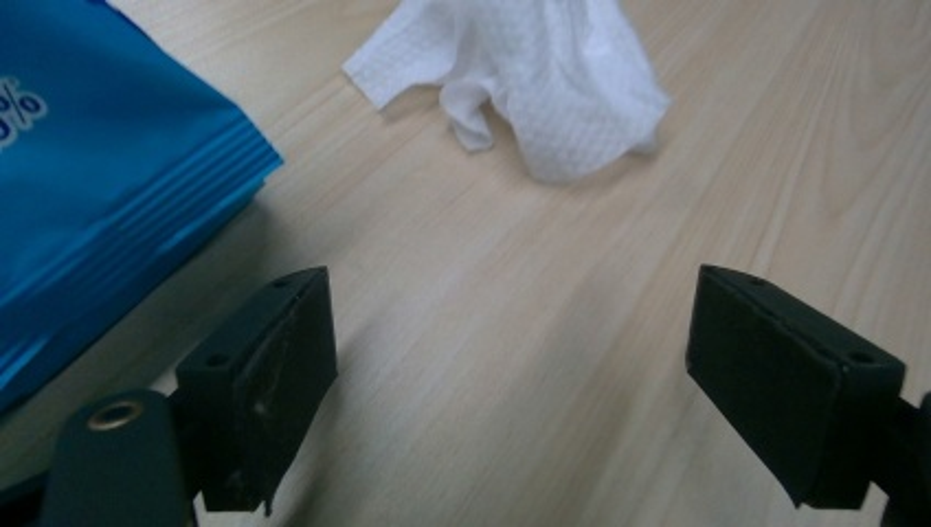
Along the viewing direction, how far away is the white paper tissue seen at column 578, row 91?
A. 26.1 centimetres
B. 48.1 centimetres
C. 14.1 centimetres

C

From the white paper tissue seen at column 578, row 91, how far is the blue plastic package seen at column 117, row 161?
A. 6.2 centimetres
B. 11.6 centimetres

B

